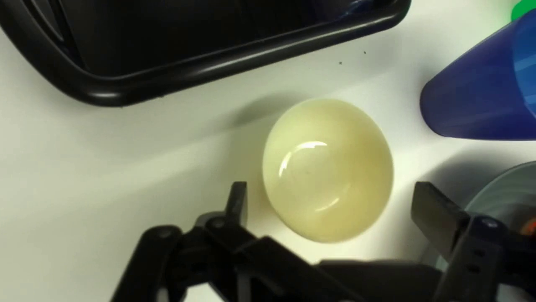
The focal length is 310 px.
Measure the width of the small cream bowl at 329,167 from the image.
0.080 metres.

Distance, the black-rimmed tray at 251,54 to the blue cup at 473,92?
0.140 metres.

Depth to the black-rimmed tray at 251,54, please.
0.177 metres.

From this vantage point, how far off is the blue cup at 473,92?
0.192 metres.

